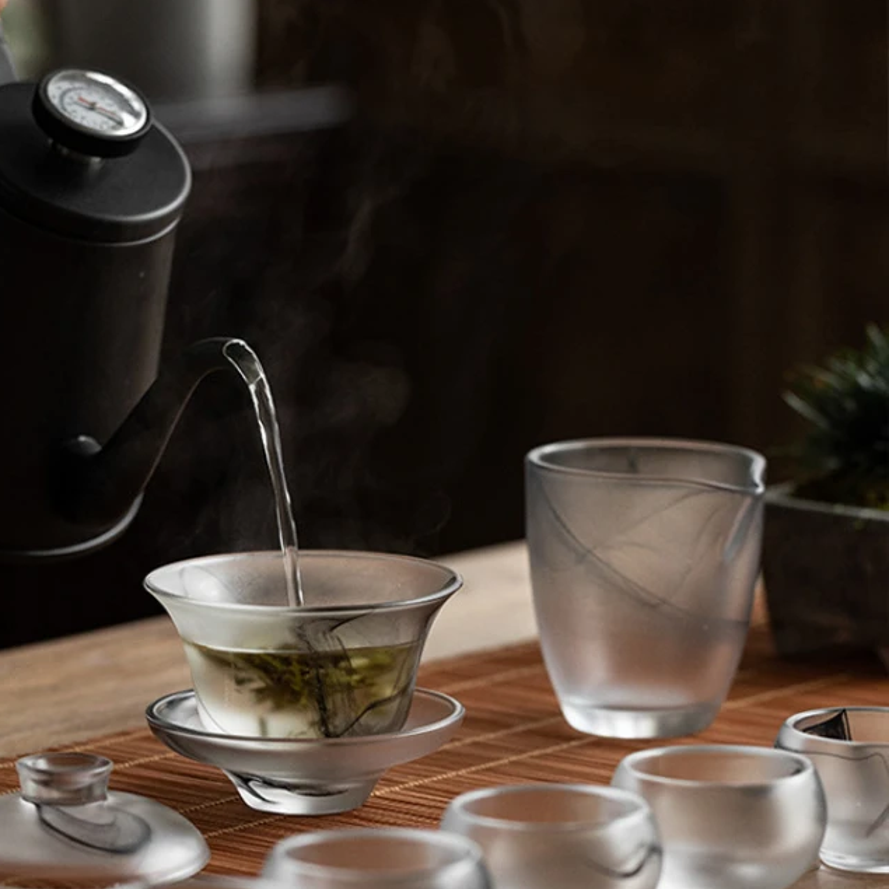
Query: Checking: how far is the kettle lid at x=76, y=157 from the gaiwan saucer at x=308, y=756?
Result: 0.229 metres
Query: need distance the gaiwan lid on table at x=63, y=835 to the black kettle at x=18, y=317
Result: 0.210 metres
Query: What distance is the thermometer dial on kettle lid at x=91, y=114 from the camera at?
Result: 1.053 metres
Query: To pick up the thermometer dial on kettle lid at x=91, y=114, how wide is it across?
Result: 0.039 metres
